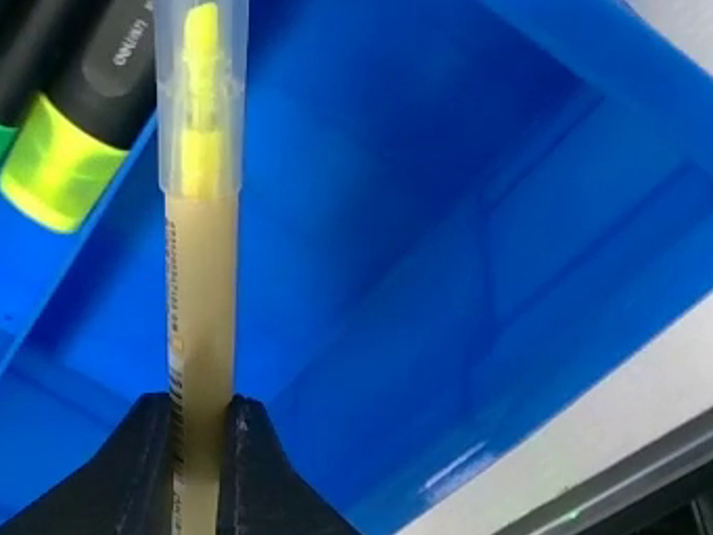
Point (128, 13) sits 18.8 centimetres from the camera.
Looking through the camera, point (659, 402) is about 26.6 centimetres away.
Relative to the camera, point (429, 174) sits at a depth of 22.4 centimetres.
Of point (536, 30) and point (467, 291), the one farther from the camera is point (467, 291).
